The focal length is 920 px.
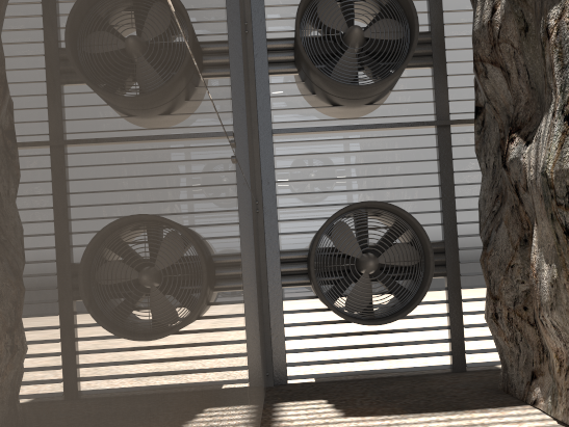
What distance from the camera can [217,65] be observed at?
18.5 feet

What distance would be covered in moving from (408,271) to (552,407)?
446 cm

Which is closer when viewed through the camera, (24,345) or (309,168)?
(24,345)

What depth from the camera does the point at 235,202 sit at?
6.78 m

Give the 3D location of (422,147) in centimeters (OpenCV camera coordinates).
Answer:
(201, -97, 1333)

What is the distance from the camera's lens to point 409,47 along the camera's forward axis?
12.3 m

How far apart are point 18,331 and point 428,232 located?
12357mm

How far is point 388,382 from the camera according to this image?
1238cm

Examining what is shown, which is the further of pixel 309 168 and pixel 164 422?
pixel 309 168

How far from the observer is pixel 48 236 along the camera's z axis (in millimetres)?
1313

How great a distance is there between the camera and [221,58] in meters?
6.05

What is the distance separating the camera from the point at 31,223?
4.04 feet

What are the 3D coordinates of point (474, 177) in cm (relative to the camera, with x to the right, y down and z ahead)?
(277, -53, 1331)

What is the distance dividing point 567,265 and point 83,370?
273 inches

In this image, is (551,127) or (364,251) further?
(364,251)

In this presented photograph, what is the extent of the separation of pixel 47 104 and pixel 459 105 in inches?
490

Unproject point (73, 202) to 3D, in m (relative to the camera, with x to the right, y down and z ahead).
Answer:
(-0.33, -0.02, 1.48)

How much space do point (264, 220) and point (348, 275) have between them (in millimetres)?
1435

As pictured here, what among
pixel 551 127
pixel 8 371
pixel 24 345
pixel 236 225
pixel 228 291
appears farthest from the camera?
pixel 551 127

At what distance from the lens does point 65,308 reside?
138cm

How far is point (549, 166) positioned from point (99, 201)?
662 centimetres

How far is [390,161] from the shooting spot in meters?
13.3

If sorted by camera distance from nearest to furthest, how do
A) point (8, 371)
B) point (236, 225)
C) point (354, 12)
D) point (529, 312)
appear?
point (8, 371) < point (236, 225) < point (529, 312) < point (354, 12)
